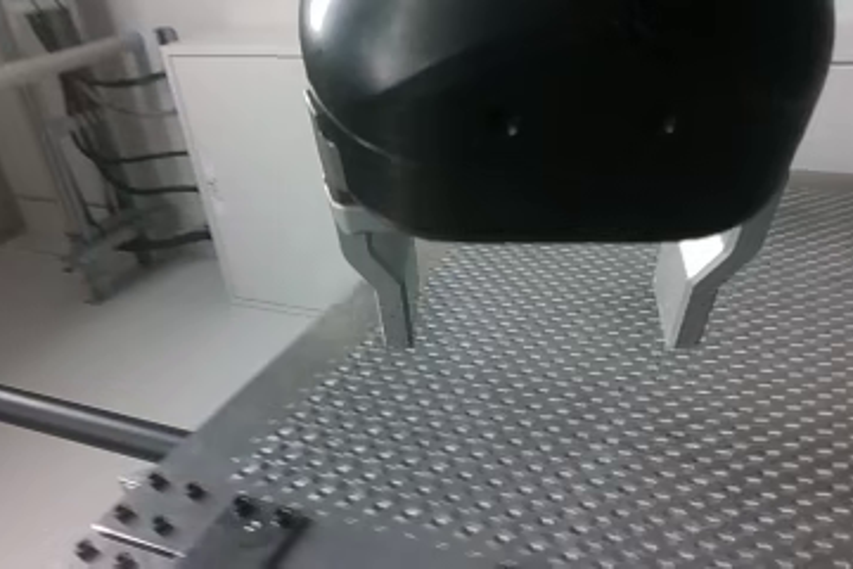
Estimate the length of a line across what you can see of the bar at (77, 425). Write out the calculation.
Physical size ≈ 2.9 cm
Edges: (74, 440), (83, 403)
Apparent size = sqrt((83 - 74)^2 + (440 - 403)^2) = 38 px
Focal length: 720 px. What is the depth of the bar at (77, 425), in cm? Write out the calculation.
Distance from the camera = focal length * physical size / apparent size = 720 * 2.9 / 38 = 54.9 cm
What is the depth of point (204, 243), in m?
2.384
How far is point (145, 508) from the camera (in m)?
0.451
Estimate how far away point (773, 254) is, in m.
0.698
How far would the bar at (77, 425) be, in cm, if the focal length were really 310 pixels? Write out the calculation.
Distance from the camera = focal length * physical size / apparent size = 310 * 2.9 / 38 = 23.7 cm
